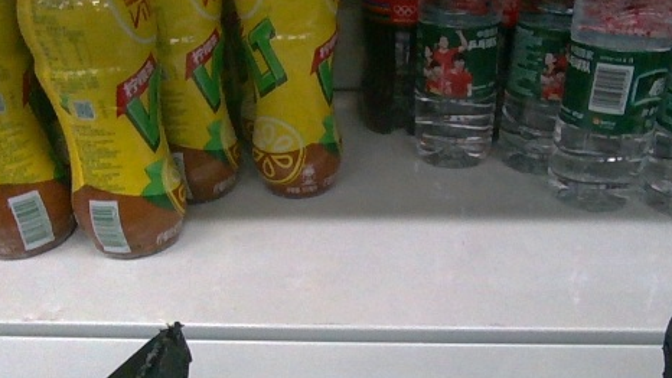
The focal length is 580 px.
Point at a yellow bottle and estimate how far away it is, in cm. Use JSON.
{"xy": [87, 19], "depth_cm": 28.5}
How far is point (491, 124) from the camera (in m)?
0.470
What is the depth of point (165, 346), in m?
0.089
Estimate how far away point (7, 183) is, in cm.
33.7
